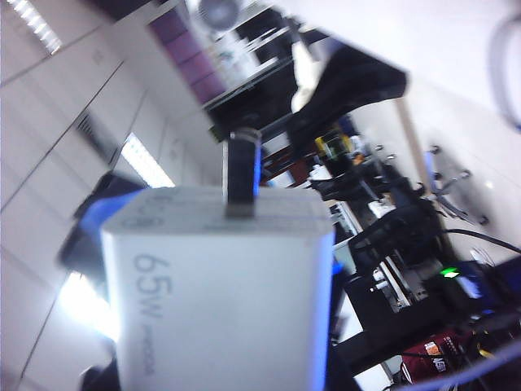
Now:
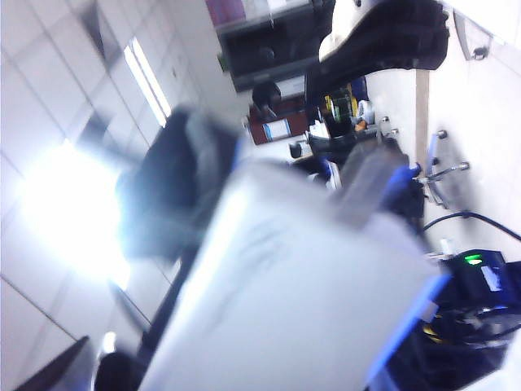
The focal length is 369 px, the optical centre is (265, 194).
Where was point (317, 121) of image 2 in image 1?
[317, 166]
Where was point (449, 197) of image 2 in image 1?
[461, 207]
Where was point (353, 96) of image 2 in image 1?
[344, 134]
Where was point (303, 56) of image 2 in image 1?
[284, 112]
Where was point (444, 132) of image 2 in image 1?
[437, 147]
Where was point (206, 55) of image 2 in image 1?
[199, 133]
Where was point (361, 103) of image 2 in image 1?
[354, 138]
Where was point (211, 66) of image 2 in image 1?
[205, 140]
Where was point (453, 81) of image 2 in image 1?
[429, 100]
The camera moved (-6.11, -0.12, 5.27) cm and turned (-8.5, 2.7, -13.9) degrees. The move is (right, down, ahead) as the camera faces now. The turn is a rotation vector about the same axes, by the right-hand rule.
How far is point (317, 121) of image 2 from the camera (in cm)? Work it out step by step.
In image 1: (317, 166)
Lens distortion: small
Without the rotation = (317, 166) rotated by (8.5, -2.7, 13.9) degrees = (312, 122)
Shift in x = 312 - 317 = -5 px, too small to triangulate
Depth by eye ~ 511.3 cm
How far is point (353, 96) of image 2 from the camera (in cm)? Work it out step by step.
In image 1: (344, 134)
Lens distortion: small
Without the rotation = (344, 134) rotated by (8.5, -2.7, 13.9) degrees = (347, 97)
Shift in x = 347 - 353 = -6 px, too small to triangulate
Depth by eye ~ 489.7 cm
